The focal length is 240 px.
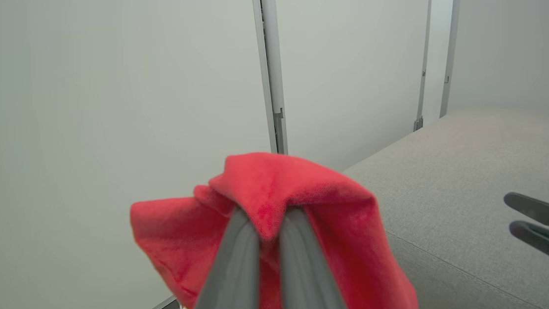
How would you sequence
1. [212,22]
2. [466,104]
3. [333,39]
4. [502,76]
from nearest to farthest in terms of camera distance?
[212,22], [333,39], [502,76], [466,104]

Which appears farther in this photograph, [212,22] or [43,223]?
[212,22]

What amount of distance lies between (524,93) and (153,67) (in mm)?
1415

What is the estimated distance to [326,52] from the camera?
32.84 inches

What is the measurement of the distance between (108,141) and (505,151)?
3.103 feet

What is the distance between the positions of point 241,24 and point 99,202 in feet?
1.782

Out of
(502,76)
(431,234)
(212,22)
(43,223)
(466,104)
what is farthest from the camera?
(466,104)

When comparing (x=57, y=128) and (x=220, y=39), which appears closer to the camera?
(x=57, y=128)

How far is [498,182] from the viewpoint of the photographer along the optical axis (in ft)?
1.570

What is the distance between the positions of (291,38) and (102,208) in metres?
0.674

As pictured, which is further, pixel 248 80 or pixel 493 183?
pixel 248 80

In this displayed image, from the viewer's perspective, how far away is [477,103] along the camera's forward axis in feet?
3.684

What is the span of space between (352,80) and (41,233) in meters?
1.029

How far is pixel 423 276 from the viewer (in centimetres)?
38.4

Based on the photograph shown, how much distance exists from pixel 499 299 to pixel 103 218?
0.719 m

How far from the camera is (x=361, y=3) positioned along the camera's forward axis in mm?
877

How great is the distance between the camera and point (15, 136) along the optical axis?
1.311 ft

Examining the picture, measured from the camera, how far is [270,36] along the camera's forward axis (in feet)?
2.259

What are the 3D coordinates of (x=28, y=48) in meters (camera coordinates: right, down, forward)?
(-0.417, -0.180, 0.386)

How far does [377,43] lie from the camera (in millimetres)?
1000

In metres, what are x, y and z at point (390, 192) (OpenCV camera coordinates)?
(0.252, 0.082, 0.517)

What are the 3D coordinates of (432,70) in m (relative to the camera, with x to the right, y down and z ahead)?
(0.832, -0.443, 1.242)

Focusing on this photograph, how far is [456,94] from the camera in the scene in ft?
3.891
